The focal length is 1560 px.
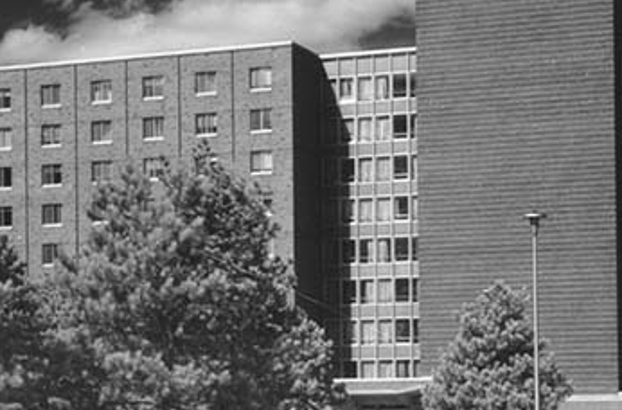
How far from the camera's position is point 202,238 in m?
54.0

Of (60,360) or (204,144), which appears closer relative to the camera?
(60,360)

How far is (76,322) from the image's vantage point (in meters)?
54.7

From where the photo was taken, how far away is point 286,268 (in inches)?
2242

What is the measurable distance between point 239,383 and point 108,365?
4.39m

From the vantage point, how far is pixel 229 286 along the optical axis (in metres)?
53.1

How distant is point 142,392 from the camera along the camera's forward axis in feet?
171

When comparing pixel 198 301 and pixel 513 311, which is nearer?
pixel 198 301

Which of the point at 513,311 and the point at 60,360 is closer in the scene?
the point at 60,360

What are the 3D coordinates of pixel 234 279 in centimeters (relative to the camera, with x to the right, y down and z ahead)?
(-271, 264, 5541)

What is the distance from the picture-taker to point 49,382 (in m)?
52.5

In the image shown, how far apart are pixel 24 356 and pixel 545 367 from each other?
20.3 metres

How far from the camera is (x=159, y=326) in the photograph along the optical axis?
53.8m

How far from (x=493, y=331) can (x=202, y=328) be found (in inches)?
528

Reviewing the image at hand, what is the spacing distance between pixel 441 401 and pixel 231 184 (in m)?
12.8

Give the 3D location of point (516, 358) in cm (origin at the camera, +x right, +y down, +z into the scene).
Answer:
(802, 599, 6144)

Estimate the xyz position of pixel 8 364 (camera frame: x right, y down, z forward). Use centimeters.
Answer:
(-1014, 533, 5229)

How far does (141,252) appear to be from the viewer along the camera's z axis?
53.3m

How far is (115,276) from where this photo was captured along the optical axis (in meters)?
53.6

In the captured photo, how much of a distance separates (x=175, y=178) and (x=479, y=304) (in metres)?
14.4

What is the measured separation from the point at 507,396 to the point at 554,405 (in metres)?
1.97
